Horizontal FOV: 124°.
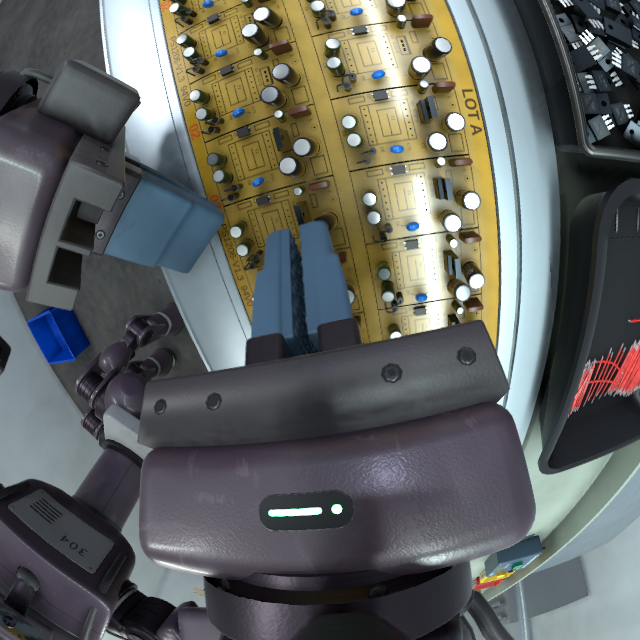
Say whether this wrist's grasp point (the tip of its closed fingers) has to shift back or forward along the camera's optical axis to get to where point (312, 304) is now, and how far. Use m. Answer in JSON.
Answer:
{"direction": "back", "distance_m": 0.040}

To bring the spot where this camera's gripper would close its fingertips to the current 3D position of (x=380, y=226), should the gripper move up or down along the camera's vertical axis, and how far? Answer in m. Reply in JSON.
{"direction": "up", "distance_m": 0.020}

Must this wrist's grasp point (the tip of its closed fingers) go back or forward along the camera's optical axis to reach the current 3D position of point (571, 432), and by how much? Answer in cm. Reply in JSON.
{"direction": "forward", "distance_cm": 4.9}

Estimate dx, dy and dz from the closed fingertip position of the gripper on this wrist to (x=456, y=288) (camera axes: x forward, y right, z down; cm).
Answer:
(0.7, 7.4, 1.1)

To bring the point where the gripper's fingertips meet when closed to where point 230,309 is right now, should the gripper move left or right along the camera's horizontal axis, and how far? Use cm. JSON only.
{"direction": "left", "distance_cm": 4.9}

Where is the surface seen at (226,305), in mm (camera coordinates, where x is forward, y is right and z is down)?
(176, -58, -9)

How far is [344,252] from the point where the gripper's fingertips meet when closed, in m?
0.028

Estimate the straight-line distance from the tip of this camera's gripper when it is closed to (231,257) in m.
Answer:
0.055

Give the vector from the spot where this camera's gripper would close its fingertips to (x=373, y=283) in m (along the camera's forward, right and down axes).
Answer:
(0.028, 0.035, 0.007)

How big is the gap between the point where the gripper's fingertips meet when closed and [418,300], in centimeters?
6.3

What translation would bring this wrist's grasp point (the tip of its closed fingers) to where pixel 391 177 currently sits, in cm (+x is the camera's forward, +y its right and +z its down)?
(0.0, 4.1, -4.2)

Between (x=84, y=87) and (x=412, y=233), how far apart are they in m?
0.156

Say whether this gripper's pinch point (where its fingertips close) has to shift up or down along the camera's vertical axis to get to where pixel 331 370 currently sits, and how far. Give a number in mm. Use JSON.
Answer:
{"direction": "down", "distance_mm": 39}

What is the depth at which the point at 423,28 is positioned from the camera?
87 mm

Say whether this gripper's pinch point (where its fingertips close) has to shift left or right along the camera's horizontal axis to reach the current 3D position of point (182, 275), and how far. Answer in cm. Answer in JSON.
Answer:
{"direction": "left", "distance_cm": 8.0}

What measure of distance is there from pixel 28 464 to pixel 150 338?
70.55 inches

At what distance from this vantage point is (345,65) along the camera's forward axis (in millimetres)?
104

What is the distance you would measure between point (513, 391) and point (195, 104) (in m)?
0.272

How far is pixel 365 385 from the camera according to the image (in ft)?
0.206

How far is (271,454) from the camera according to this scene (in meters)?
0.058
